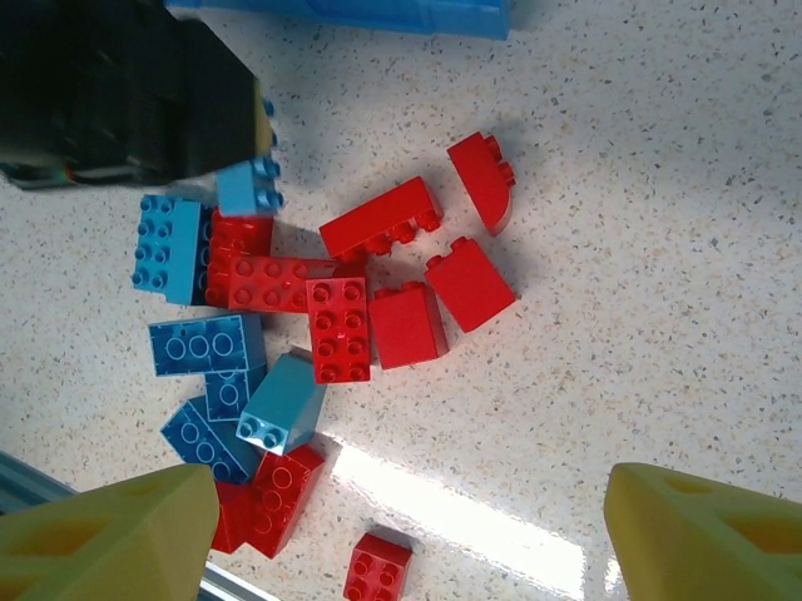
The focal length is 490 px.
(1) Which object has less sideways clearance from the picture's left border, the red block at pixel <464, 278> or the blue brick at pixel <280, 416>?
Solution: the blue brick
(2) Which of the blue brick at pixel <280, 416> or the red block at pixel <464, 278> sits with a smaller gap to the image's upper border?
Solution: the red block
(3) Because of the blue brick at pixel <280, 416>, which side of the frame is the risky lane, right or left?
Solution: left
